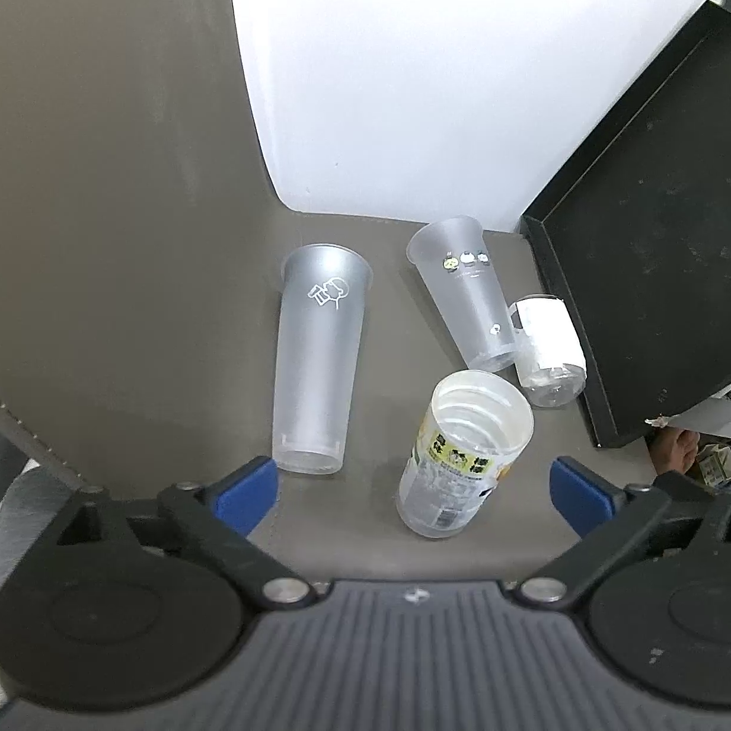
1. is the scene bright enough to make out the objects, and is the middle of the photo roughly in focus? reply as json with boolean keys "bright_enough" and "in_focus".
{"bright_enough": true, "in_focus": true}
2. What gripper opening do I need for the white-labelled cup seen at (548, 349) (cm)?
Approximately 6.8 centimetres.
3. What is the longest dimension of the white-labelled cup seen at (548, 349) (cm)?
Approximately 11.9 centimetres.
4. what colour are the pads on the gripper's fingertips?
blue
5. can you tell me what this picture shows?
a gripper with two fingers is over a grey-brown surface holding a few empty see-through plastic cups and containers, with a black tray-like object off to the right.
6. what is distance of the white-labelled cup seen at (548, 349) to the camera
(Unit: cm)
Approximately 40.9 centimetres.
